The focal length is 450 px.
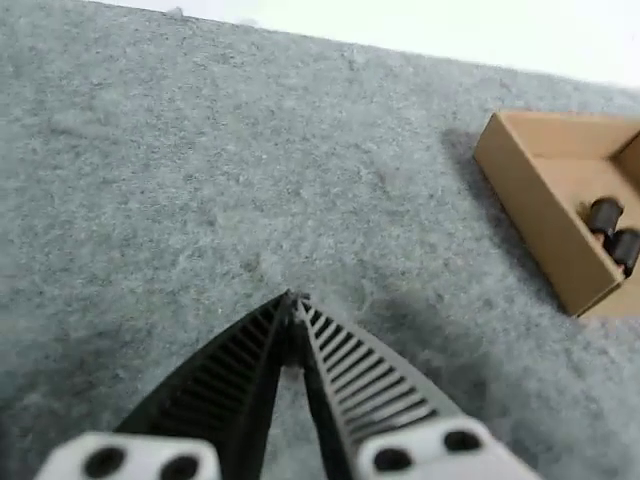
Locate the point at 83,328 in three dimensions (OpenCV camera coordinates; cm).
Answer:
(-10.3, 3.8, 19.6)

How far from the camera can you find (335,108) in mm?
350

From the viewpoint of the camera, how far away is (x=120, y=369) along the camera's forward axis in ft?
0.619

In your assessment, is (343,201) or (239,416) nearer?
(239,416)

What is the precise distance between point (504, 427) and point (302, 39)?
1.154 feet

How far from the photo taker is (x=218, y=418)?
0.283 feet

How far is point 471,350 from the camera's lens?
0.759 ft

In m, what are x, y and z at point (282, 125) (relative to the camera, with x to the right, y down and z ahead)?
(-0.027, -0.082, 0.321)

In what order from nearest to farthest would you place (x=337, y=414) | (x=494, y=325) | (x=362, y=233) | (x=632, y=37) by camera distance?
(x=337, y=414), (x=494, y=325), (x=362, y=233), (x=632, y=37)

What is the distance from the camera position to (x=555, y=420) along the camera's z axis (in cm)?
21.5

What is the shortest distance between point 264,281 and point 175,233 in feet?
0.179

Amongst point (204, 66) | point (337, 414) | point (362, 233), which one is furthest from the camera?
point (204, 66)

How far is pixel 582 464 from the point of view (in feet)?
0.668

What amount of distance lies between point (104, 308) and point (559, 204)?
251 millimetres

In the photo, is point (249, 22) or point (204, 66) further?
point (249, 22)

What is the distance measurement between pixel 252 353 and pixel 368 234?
17.1cm

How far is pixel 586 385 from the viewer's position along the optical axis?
23.2cm

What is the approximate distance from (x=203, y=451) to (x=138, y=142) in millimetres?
245

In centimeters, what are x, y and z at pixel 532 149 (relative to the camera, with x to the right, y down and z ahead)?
(16.7, -7.1, 35.6)

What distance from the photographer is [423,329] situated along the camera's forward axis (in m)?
0.234

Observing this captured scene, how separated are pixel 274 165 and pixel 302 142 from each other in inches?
1.37

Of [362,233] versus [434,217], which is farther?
[434,217]

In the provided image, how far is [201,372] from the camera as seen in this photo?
0.098 m
